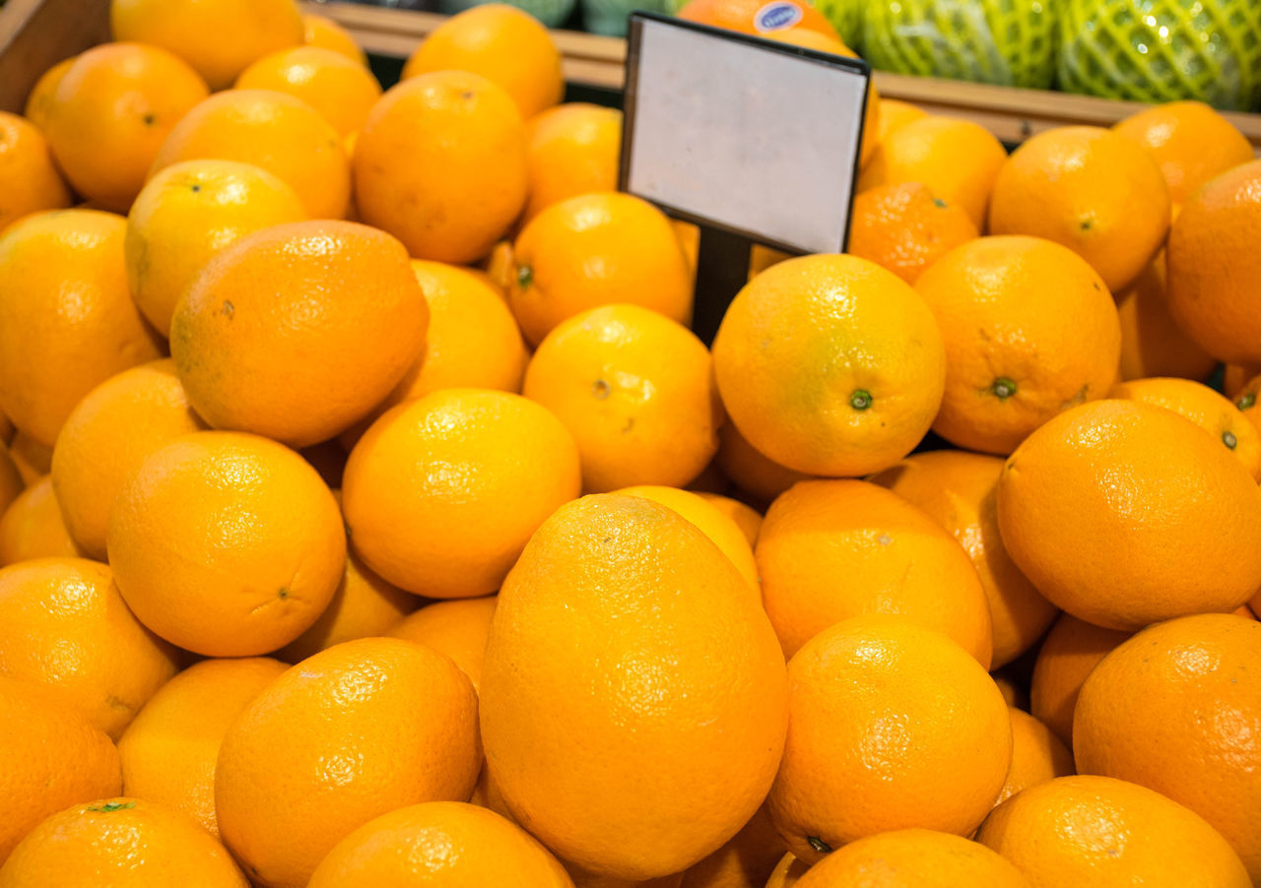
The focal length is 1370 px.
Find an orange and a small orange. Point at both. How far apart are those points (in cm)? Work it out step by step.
Orange: pixel (647, 698), depth ≈ 34.6 cm
Small orange: pixel (299, 324), depth ≈ 45.5 cm
Gap in the image plane ≈ 15.4 cm
Depth gap = 45.5 - 34.6 = 10.9 cm
Total distance = √(gap in the image plane² + depth gap²) = √(15.4² + 10.9²) = 18.9 cm
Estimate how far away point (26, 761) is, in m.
0.39
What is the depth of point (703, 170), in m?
0.60
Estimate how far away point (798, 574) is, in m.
0.46
